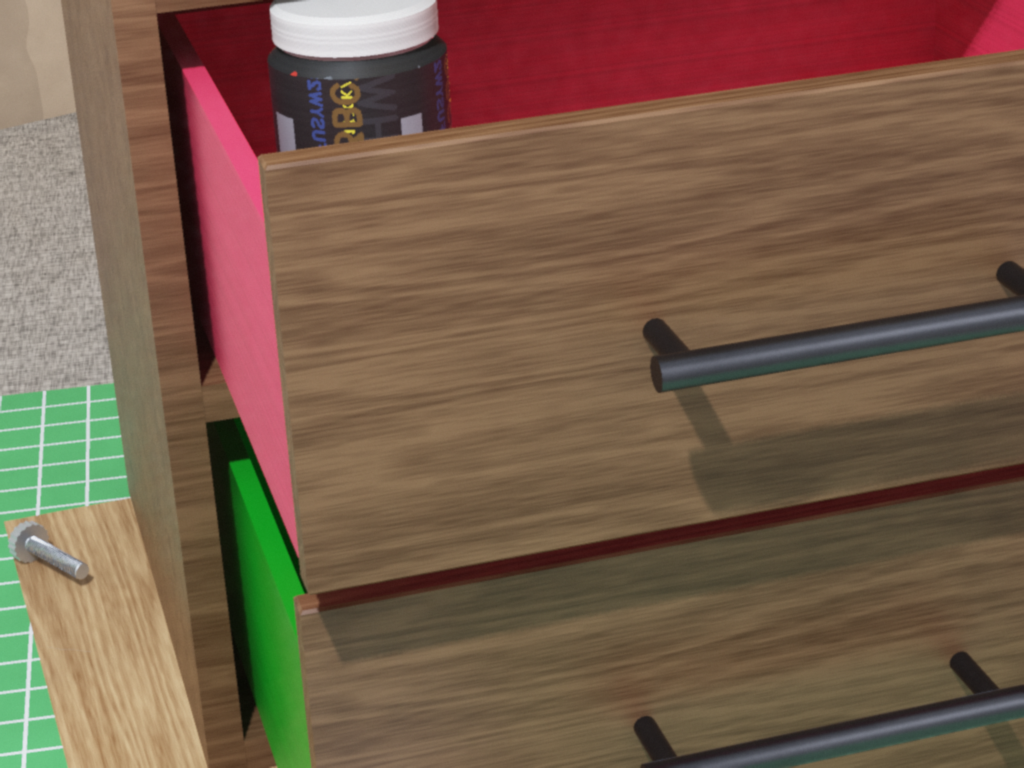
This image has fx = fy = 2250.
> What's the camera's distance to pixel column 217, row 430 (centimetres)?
Looks like 88.8 centimeters.
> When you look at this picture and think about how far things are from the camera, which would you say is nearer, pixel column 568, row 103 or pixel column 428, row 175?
It looks like pixel column 428, row 175 is nearer.
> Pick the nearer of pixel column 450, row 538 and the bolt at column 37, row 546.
Pixel column 450, row 538.
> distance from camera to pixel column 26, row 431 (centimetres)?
It's about 119.1 centimeters away.
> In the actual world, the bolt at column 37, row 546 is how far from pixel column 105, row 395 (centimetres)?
About 19.1 centimeters, straight-line.
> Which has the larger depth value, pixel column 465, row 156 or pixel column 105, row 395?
Pixel column 105, row 395 is more distant.
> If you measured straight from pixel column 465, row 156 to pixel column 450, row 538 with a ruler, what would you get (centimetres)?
approx 12.1 centimeters
